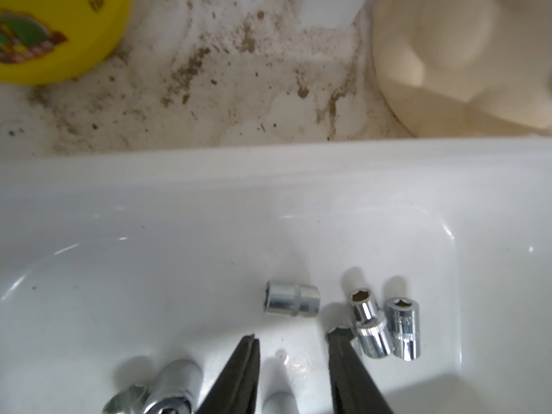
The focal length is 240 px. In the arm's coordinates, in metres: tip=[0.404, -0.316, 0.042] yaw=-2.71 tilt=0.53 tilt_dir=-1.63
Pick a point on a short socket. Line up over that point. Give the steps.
Short socket: at (291, 298)
Spot straight below the gripper: (281, 323)
Gap right in the image ~ 0.004 m
Gap up in the image ~ 0.011 m
Image right, in the arm's axes = (cos(yaw), sin(yaw)) = (cos(-2.71), sin(-2.71)) = (-0.908, -0.418)
Image up, in the arm's axes = (-sin(yaw), cos(yaw)) = (0.418, -0.908)
Move = gap right * image right + gap up * image up = 0.004 * (-0.908, -0.418) + 0.011 * (0.418, -0.908) = (0.001, -0.012) m
Target = tip + move = (0.404, -0.316) + (0.001, -0.012) = (0.405, -0.328) m
Distance to move = sqrt(0.001**2 + (-0.012)**2) = 0.012 m
Lined up before moving (within 0.02 m)? 0.012 < 0.02, so yes
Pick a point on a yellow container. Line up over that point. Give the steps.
Yellow container: at (26, 39)
Spot straight below the gripper: (281, 323)
Gap right in the image ~ -0.073 m
Gap up in the image ~ 0.091 m
Image right, in the arm's axes = (cos(yaw), sin(yaw)) = (cos(-2.71), sin(-2.71)) = (-0.908, -0.418)
Image up, in the arm's axes = (-sin(yaw), cos(yaw)) = (0.418, -0.908)
Move = gap right * image right + gap up * image up = -0.073 * (-0.908, -0.418) + 0.091 * (0.418, -0.908) = (0.104, -0.052) m
Target = tip + move = (0.404, -0.316) + (0.104, -0.052) = (0.508, -0.368) m
Distance to move = sqrt(0.104**2 + (-0.052)**2) = 0.116 m
Lined up before moving (within 0.02 m)? 0.116 >= 0.02, so no
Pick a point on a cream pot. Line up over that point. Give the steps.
Cream pot: at (464, 72)
Spot straight below the gripper: (281, 323)
Gap right in the image ~ 0.047 m
Gap up in the image ~ 0.092 m
Image right, in the arm's axes = (cos(yaw), sin(yaw)) = (cos(-2.71), sin(-2.71)) = (-0.908, -0.418)
Image up, in the arm's axes = (-sin(yaw), cos(yaw)) = (0.418, -0.908)
Move = gap right * image right + gap up * image up = 0.047 * (-0.908, -0.418) + 0.092 * (0.418, -0.908) = (-0.004, -0.103) m
Target = tip + move = (0.404, -0.316) + (-0.004, -0.103) = (0.400, -0.419) m
Distance to move = sqrt((-0.004)**2 + (-0.103)**2) = 0.103 m
Lined up before moving (within 0.02 m)? 0.103 >= 0.02, so no
